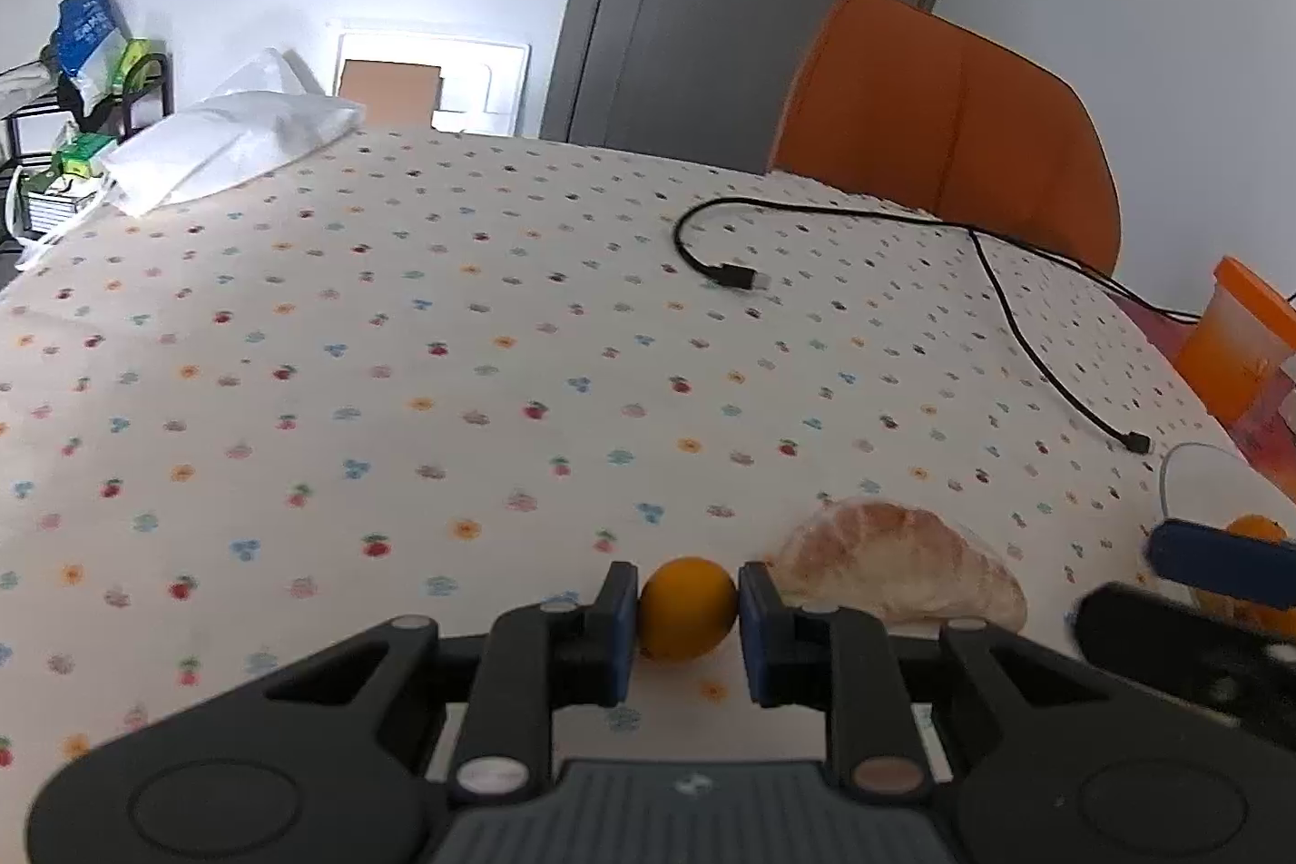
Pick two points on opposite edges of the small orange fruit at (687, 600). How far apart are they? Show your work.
Physical size ≈ 2.2 cm
Edge pixels: (687, 557), (687, 660)
Apparent size = 660 - 557 = 103 px
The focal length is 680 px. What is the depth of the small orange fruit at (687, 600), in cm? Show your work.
Distance = focal length · physical size / apparent size = 680 · 2.2 / 103 = 14.5 cm
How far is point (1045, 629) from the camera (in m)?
0.203
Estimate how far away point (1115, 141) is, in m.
0.952
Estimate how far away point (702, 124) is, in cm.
157.9
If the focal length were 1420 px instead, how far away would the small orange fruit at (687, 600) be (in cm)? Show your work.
Distance = focal length · physical size / apparent size = 1420 · 2.2 / 103 = 30.3 cm
